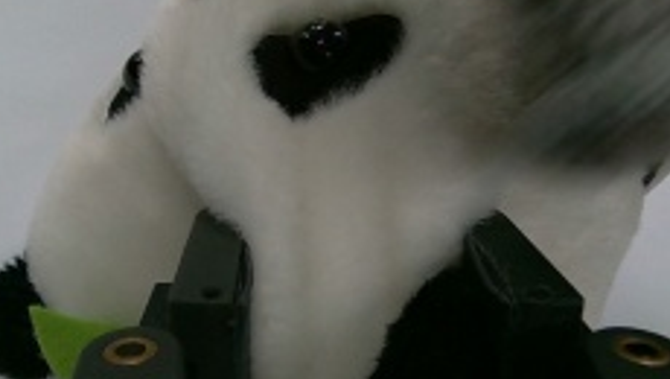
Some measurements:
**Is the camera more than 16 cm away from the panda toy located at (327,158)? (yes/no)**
no

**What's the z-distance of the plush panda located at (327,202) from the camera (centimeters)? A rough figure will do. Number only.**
9

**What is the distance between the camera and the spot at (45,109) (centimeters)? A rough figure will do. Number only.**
21

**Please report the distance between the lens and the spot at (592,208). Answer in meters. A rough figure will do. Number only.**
0.11

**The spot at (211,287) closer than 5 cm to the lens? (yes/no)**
no

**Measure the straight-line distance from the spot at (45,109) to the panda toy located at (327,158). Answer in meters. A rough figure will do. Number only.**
0.15

